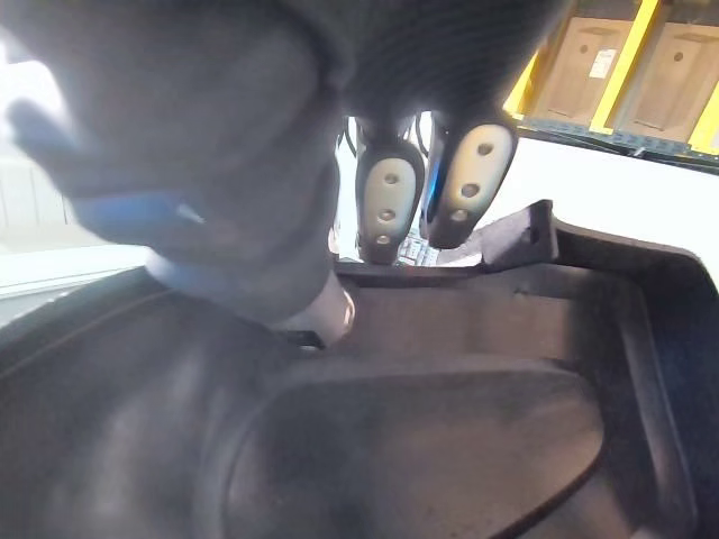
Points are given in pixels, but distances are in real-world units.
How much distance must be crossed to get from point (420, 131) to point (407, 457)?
0.309 feet

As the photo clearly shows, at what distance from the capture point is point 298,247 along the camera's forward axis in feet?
0.17

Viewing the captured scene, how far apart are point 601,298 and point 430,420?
0.257 ft

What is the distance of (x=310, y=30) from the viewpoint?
0.03m

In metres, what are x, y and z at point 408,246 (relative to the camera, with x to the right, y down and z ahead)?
(0.014, -0.009, 0.085)

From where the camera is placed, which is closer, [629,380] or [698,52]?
[629,380]

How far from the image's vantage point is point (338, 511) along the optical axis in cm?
7.6

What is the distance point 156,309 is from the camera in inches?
2.63

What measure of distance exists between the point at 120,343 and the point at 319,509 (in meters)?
0.05

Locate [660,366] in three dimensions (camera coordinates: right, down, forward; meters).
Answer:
(0.109, 0.029, 0.121)

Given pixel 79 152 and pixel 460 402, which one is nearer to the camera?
pixel 79 152

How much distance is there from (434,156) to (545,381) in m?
0.08

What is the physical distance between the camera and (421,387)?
0.09m

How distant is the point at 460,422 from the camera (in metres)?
0.09

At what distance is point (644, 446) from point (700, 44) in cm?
104.0

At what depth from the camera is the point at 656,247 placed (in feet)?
0.36

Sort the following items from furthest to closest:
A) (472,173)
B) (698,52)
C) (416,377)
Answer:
1. (698,52)
2. (416,377)
3. (472,173)

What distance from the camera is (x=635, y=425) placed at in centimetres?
12.0

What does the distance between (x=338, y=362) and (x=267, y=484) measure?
0.03 meters

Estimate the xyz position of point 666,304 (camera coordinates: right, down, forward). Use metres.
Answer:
(0.108, 0.007, 0.118)

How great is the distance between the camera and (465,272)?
0.10m

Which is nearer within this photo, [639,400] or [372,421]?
[372,421]

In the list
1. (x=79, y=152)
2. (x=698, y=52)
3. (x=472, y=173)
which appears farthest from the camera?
(x=698, y=52)
